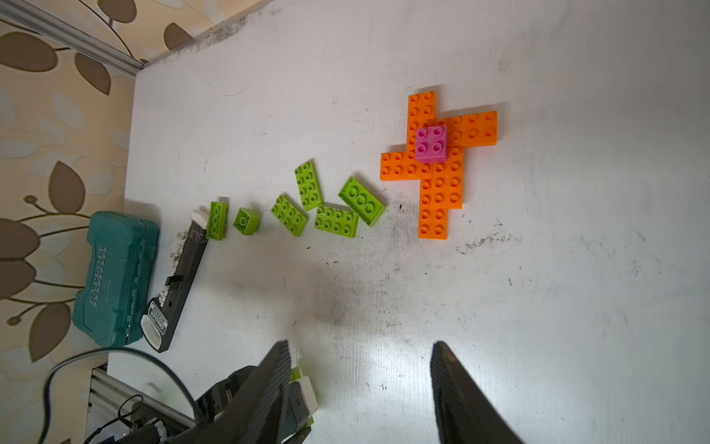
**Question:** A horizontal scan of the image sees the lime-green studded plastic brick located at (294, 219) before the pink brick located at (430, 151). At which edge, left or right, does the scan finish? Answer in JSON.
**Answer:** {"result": "right"}

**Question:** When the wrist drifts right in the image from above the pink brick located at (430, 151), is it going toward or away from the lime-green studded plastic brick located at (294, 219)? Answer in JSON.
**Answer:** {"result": "away from"}

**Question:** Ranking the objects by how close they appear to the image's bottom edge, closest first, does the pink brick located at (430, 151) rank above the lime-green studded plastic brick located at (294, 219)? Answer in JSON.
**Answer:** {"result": "no"}

